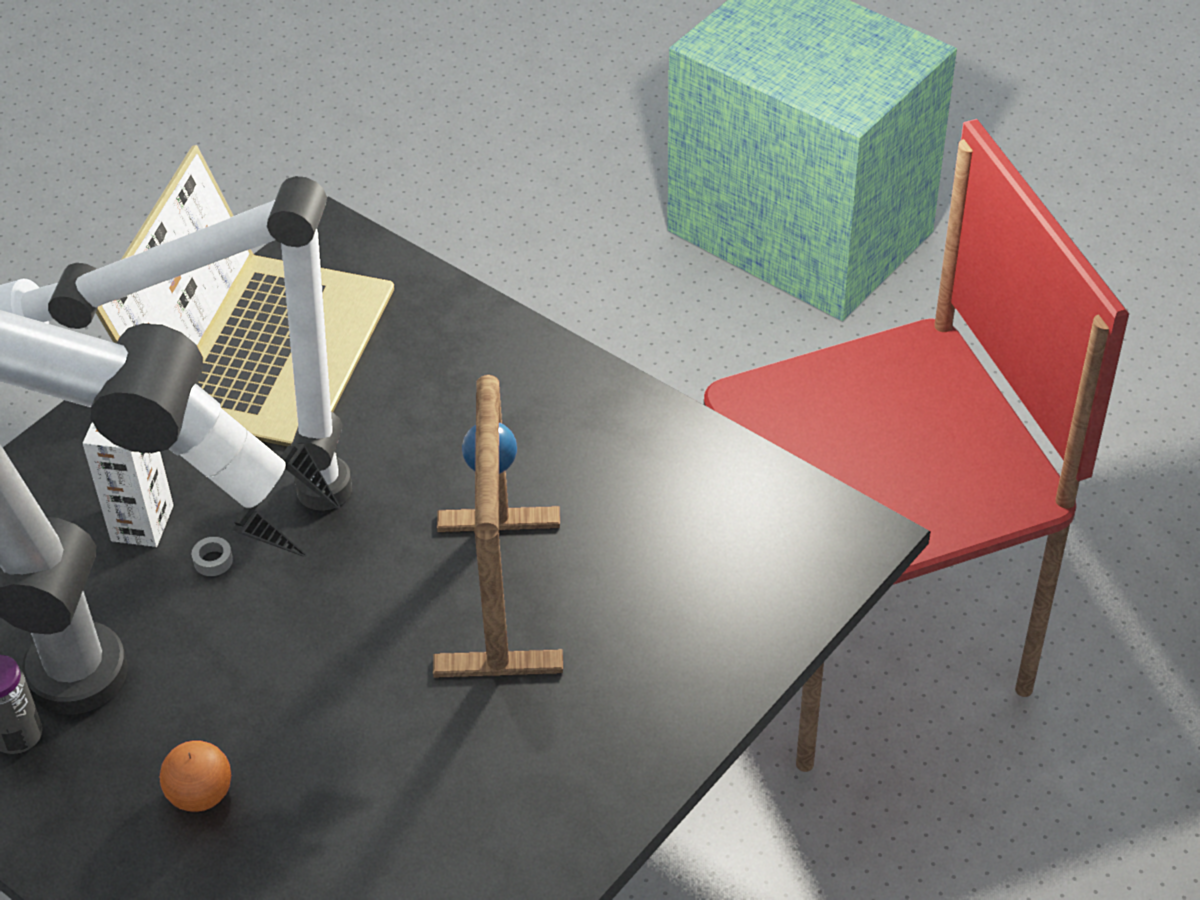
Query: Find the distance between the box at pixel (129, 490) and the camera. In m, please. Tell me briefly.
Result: About 2.75 m.
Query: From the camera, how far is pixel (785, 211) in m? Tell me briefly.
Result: That's 3.91 m.
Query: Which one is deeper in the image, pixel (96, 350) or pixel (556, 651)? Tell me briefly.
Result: Pixel (556, 651), it's more distant.
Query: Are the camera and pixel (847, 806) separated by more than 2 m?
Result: Yep.
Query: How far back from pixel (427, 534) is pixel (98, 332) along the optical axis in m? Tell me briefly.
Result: 1.17 m.
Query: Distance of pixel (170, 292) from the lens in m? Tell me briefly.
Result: The depth is 2.99 m.
